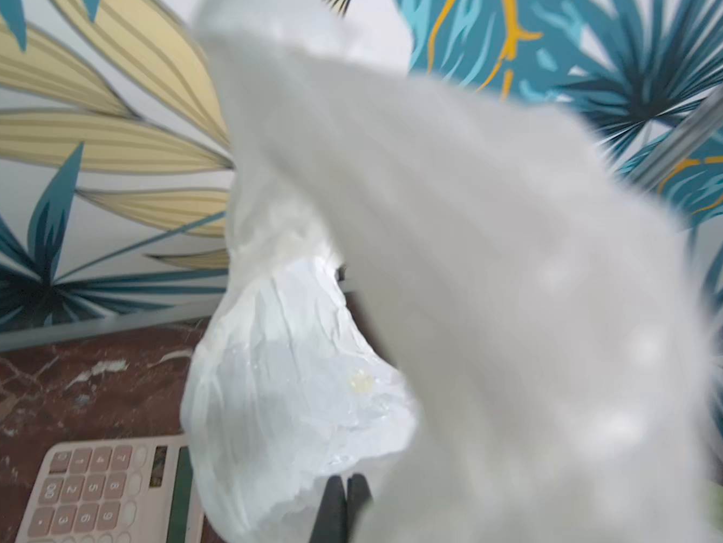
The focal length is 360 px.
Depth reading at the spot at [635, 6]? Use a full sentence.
The spot at [635, 6] has a depth from the camera of 40.5 cm.
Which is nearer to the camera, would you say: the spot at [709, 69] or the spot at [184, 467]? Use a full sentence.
Of the spot at [709, 69] and the spot at [184, 467], the camera is closer to the spot at [184, 467].
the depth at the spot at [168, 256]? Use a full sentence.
As far as I can tell, the spot at [168, 256] is 39.7 cm from the camera.
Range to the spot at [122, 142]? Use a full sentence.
From the viewpoint of this photo, the spot at [122, 142] is 28.7 cm away.
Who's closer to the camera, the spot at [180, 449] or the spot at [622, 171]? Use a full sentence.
Of the spot at [180, 449] and the spot at [622, 171], the shallower in depth is the spot at [180, 449].
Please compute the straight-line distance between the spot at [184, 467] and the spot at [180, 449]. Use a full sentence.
The spot at [184, 467] and the spot at [180, 449] are 1.7 cm apart.
